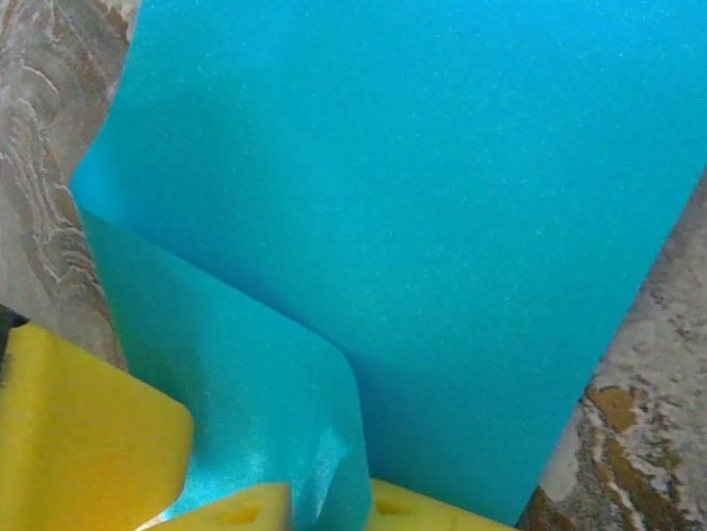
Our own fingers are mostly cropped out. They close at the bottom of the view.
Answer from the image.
<question>Need the left-right offset of the blue paper at (423,125) wrt the fingertips.</question>
<answer>15 millimetres to the right</answer>
<question>Tell me whether the blue paper at (423,125) is above or below the gripper axis in the wrist view, and how far.</question>
<answer>55 millimetres up</answer>
